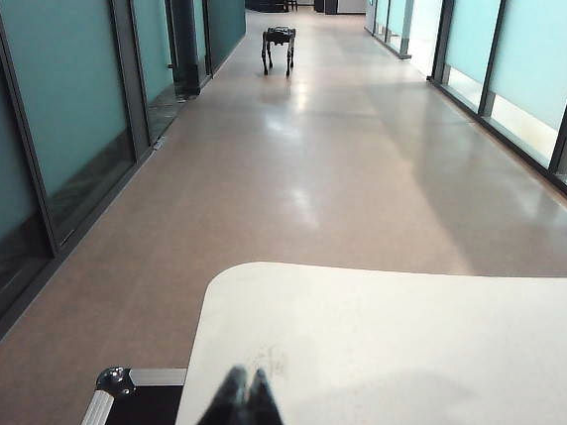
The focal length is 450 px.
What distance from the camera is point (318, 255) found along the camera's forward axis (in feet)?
5.56

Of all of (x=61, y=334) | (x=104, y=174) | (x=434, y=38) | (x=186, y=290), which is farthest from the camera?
(x=434, y=38)

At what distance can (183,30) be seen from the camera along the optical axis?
10.334 feet

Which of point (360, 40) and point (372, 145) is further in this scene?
point (360, 40)

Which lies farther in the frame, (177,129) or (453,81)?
(453,81)

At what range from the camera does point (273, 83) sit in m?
3.88

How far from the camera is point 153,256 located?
5.467 ft

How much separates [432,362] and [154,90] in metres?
2.56

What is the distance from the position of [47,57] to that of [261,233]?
96.8 cm

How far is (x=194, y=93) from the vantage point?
3395 millimetres

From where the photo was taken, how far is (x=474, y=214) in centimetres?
198.5

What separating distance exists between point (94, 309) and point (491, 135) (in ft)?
8.31

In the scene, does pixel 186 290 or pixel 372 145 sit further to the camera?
pixel 372 145

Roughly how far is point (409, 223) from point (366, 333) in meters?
1.65

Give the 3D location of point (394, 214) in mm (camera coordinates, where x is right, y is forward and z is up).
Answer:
(488, 1977, -9)

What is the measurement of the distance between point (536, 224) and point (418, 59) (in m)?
2.92

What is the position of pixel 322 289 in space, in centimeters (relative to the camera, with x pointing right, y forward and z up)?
(3.3, 38.2, -6.6)

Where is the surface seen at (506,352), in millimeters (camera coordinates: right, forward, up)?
(161, 325, -101)

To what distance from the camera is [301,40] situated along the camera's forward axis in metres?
5.41

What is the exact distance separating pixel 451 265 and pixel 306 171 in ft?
3.11

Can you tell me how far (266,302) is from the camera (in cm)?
36.5

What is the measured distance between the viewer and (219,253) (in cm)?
169.3

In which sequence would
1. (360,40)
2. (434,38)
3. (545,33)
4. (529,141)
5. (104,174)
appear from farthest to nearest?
(360,40)
(434,38)
(529,141)
(545,33)
(104,174)
